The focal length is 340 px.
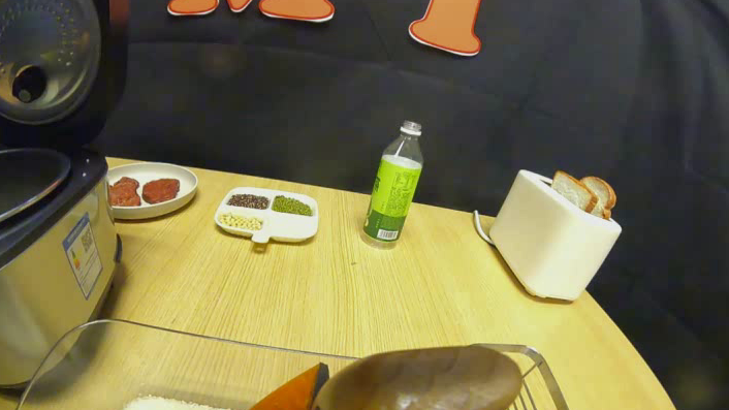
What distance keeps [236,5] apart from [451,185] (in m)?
0.65

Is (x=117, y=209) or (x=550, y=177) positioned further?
(x=550, y=177)

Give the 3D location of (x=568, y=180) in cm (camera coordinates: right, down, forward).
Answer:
(32.8, -5.0, 45.8)

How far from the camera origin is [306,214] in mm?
528

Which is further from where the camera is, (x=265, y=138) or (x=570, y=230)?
(x=265, y=138)

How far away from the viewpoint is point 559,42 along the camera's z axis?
1.947ft

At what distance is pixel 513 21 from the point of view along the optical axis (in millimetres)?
574

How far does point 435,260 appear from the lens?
495mm

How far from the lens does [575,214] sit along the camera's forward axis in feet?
1.26

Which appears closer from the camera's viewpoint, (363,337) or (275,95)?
(363,337)

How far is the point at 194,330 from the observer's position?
0.26m

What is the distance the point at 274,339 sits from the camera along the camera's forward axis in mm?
281

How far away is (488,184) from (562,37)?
470 millimetres

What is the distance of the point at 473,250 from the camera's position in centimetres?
55.5

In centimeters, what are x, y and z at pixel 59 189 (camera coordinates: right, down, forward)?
(-22.4, -1.8, 16.6)

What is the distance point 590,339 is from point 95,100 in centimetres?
65.4

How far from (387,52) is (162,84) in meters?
0.49

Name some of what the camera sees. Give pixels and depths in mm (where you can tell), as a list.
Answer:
- wire chopstick holder [534, 404]
- glass dish [69, 383]
- green bottle [390, 192]: 464 mm
- wooden spoon [415, 404]
- wooden table [347, 301]: 362 mm
